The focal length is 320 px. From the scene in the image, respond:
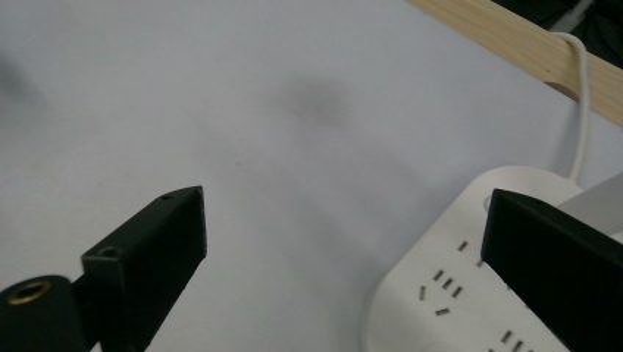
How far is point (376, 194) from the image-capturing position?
0.24 metres

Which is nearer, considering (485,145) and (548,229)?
(548,229)

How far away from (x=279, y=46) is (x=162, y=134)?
13.7 cm

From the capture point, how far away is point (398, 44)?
306 millimetres

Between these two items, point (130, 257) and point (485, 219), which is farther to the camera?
point (485, 219)

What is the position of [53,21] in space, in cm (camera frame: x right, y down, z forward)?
(-26.6, -16.0, 32.9)

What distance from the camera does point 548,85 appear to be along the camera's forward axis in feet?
1.03

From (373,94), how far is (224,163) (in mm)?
141

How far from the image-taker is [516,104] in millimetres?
273

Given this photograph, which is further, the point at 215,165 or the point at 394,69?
the point at 394,69

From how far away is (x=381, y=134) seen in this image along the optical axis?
0.26m

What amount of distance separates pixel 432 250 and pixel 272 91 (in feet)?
0.61

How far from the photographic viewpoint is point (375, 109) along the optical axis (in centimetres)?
27.3

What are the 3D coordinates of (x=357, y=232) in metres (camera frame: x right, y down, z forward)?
(0.033, 0.040, 0.225)

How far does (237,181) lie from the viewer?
24.4 centimetres

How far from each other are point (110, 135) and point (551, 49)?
17.29 inches

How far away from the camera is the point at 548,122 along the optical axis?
0.27m
